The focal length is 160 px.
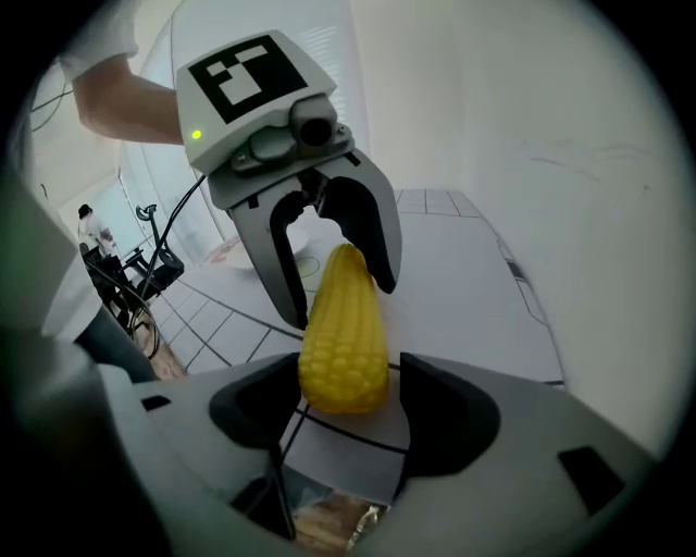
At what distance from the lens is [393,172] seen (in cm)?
45.2

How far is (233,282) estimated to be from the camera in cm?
21.6

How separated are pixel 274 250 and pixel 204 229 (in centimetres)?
146.0

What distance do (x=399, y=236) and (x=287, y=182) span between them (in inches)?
3.34

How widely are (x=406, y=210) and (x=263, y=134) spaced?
0.31m

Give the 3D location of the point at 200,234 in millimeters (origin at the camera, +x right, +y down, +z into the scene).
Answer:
(-1249, -344, 1089)

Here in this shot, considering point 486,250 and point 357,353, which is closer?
point 357,353

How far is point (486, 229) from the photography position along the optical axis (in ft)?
0.73

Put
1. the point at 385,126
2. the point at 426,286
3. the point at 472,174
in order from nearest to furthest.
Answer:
the point at 426,286
the point at 472,174
the point at 385,126

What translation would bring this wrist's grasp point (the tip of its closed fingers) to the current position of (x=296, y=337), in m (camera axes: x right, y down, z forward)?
(-0.038, 0.002, 0.027)

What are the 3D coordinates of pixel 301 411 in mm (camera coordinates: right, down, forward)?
(-30, 90, 87)

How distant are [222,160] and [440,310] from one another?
19.7 centimetres

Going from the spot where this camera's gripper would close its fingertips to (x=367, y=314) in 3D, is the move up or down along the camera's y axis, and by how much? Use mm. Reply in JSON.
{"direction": "up", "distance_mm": 29}

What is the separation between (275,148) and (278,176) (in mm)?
17

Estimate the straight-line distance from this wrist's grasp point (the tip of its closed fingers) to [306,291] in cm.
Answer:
9.0

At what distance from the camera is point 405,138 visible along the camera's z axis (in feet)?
1.24

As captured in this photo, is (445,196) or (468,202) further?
(445,196)

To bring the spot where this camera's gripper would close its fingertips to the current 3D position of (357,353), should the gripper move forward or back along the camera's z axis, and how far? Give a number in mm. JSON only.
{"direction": "back", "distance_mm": 33}

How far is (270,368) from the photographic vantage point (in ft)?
0.21

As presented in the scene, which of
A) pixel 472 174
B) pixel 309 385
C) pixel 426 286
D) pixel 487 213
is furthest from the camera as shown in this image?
pixel 472 174

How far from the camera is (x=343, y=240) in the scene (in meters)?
0.26

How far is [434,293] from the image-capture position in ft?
0.48

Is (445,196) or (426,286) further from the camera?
(445,196)

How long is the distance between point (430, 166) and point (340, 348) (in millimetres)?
541

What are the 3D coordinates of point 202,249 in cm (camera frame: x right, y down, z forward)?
(-134.5, -23.4, 121.5)

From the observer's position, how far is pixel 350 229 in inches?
5.48

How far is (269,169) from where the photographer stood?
85 millimetres
